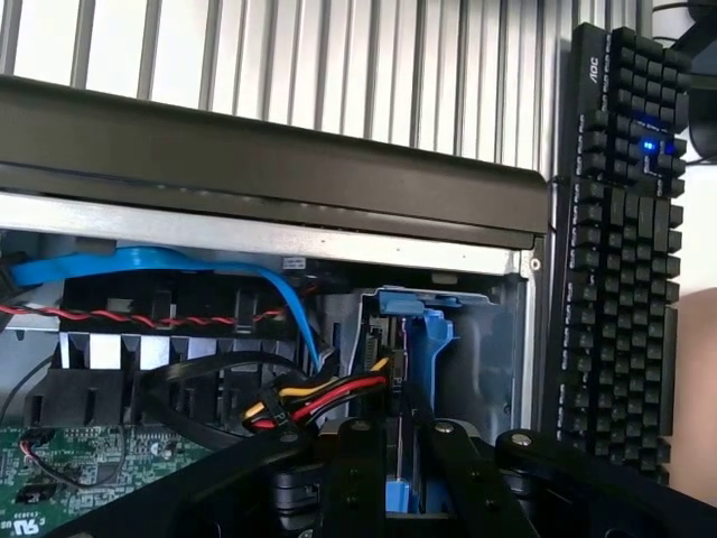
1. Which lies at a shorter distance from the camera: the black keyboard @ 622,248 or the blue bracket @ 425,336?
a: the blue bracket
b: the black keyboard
a
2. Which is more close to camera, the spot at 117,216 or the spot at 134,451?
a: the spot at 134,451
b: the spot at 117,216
b
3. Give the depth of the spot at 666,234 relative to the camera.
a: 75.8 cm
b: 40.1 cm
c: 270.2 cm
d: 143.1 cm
b
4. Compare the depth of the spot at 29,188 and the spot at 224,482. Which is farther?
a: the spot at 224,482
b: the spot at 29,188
b
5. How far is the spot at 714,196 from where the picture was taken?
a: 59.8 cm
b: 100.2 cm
a
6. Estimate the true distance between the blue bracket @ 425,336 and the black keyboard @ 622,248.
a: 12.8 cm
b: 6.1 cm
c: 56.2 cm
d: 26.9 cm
d
